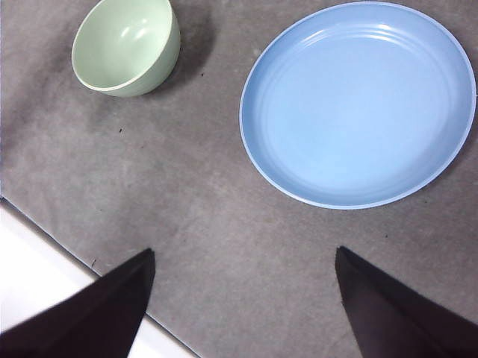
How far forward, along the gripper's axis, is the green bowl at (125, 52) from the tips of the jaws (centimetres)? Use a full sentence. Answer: Depth-wise, along the approach, the green bowl lies in front of the fingers by 36.3cm.
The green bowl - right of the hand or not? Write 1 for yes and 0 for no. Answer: 0
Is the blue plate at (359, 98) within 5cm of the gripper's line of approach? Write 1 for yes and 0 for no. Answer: 0
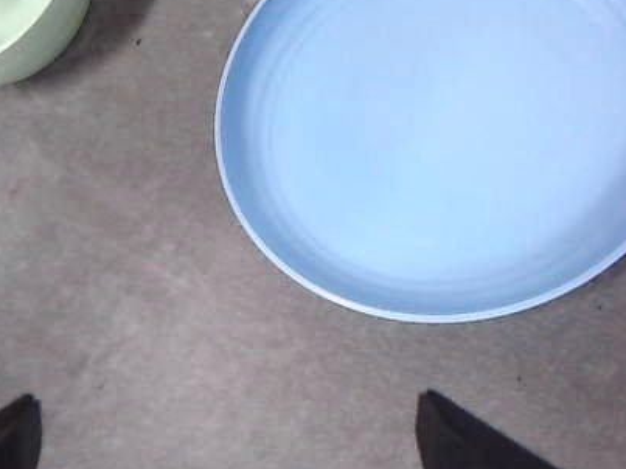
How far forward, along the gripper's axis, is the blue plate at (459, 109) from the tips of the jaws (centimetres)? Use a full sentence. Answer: Depth-wise, along the approach, the blue plate lies in front of the fingers by 22.1cm.
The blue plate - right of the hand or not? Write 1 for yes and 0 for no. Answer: 1
